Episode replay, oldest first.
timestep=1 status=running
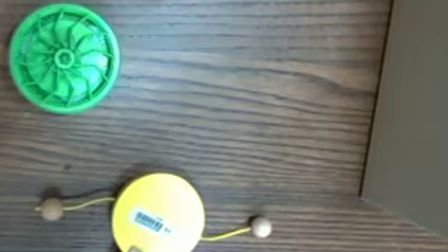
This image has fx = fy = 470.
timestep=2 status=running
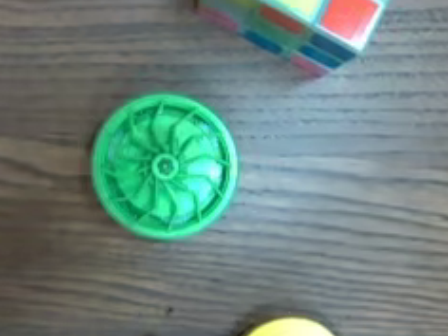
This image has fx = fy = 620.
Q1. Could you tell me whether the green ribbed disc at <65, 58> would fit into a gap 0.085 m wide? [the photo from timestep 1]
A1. yes

